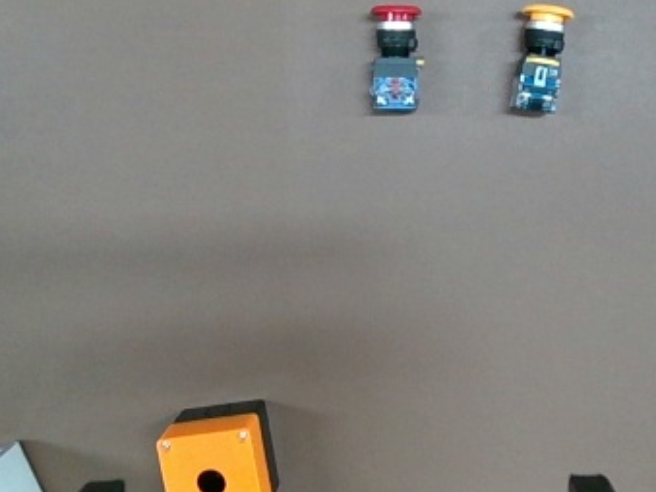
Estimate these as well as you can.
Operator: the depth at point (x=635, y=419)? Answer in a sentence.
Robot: Point (x=635, y=419) has a depth from the camera of 0.597 meters.
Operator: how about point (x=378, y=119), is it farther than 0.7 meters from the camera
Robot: No.
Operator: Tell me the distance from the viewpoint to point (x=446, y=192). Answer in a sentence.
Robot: The depth of point (x=446, y=192) is 0.585 meters.
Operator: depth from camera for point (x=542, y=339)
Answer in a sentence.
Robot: Along the camera's viewing axis, point (x=542, y=339) is 0.596 meters out.
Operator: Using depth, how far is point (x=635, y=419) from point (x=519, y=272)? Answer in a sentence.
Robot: The segment joining point (x=635, y=419) and point (x=519, y=272) has a length of 0.157 meters.
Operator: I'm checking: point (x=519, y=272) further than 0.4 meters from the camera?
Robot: Yes.
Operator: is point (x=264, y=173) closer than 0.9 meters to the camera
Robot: Yes.
